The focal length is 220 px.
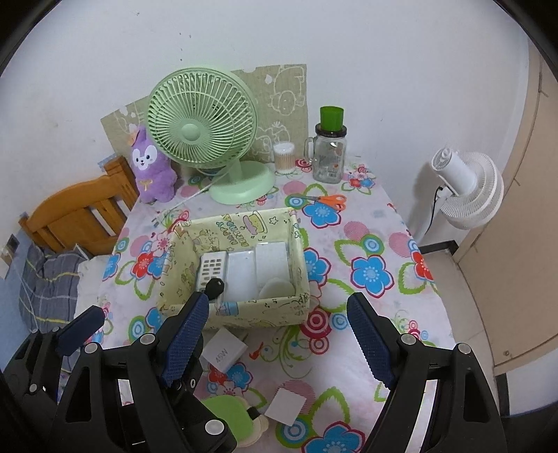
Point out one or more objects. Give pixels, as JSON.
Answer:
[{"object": "white fan", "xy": [466, 186]}]

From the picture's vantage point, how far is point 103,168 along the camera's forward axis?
51.7 centimetres

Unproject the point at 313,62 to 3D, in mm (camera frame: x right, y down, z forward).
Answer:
(88, -436, 392)

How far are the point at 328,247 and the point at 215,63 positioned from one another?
1.646 ft

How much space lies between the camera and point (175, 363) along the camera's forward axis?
2.69 inches

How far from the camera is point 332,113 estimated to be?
0.383 m

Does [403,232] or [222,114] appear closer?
[222,114]

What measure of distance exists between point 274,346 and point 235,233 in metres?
0.191

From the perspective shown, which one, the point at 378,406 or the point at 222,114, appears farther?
the point at 222,114

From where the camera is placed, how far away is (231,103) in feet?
0.935

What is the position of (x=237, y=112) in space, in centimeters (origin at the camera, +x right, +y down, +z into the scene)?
(-6.5, -20.4, 30.1)

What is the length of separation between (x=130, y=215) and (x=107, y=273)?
0.201 metres

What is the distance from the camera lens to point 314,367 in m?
0.262

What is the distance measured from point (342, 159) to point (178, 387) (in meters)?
0.502

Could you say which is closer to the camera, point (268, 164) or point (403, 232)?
point (403, 232)

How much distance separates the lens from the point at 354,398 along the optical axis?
0.223 metres

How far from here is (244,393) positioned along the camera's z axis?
0.244 meters

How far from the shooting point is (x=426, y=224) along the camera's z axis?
669 mm
